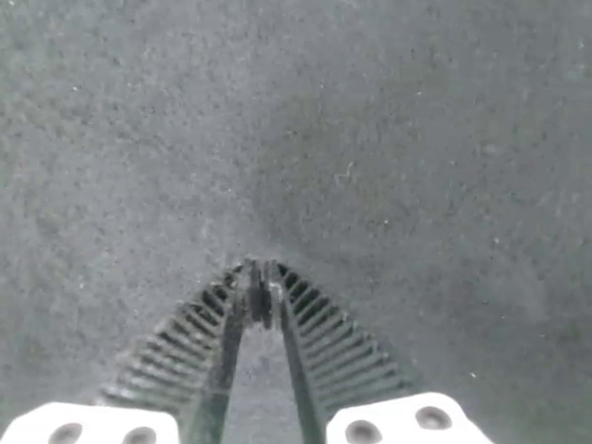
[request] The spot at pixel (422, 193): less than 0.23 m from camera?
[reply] yes
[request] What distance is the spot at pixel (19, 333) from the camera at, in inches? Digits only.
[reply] 5.6
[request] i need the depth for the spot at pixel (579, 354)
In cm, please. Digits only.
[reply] 14.1
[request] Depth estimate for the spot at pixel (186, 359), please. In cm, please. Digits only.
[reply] 9.0
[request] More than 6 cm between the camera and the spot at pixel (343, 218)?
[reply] yes
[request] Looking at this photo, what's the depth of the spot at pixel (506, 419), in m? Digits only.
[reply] 0.146
